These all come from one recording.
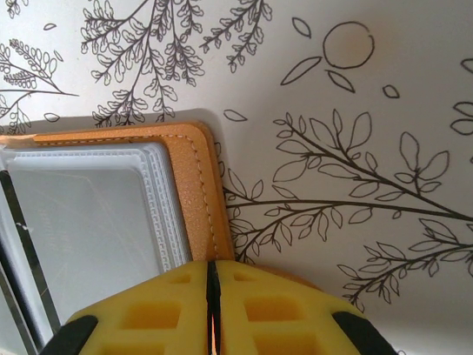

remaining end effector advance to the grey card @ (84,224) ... 1.3 cm
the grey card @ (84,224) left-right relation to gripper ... left
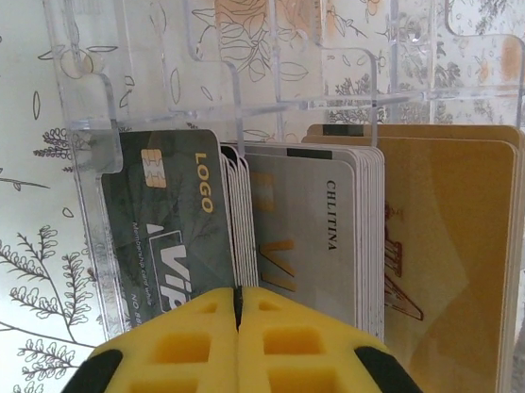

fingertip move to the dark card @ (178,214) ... left: 1.6 cm, then up: 1.8 cm, then forward: 1.5 cm
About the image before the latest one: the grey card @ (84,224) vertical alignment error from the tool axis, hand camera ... up: 0.7 cm
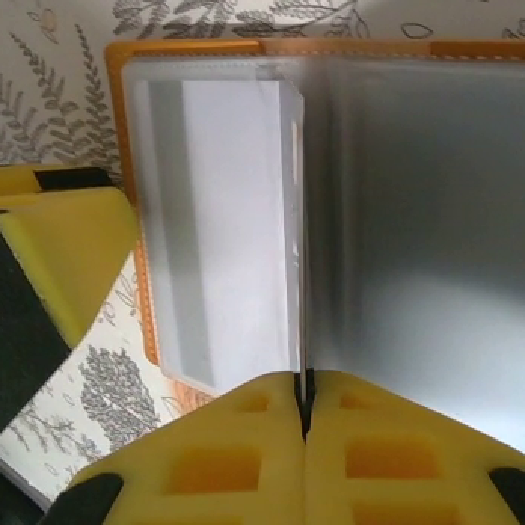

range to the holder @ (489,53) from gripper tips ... 6.9 cm
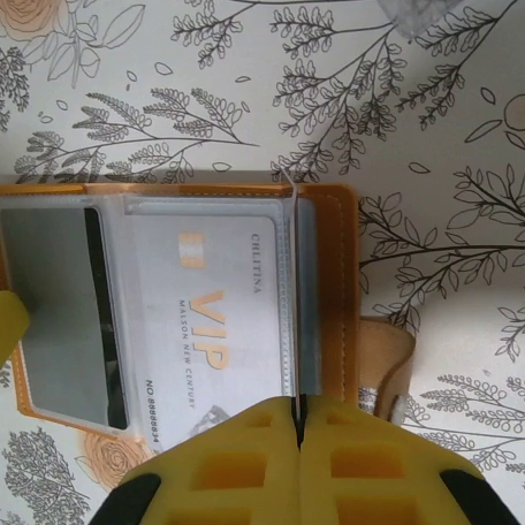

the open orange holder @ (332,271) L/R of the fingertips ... right
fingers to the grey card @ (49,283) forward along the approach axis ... 8.1 cm
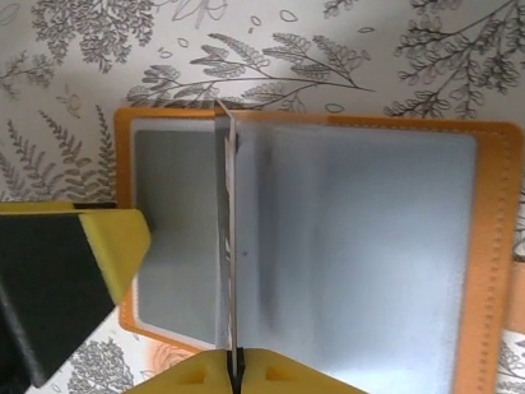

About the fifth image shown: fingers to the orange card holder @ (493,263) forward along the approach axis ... 5.4 cm
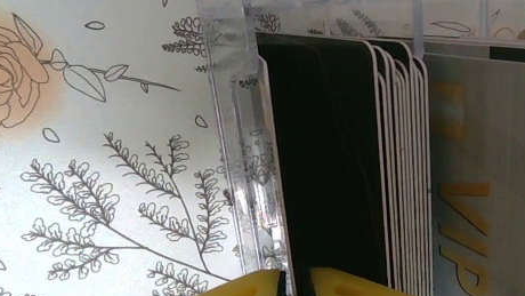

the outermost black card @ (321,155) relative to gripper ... right: 0.5 cm, then up: 2.9 cm, then forward: 0.6 cm
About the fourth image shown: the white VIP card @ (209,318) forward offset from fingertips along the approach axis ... 5.1 cm
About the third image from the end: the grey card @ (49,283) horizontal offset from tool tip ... left: 9.4 cm
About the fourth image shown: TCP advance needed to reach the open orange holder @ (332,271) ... 4.5 cm
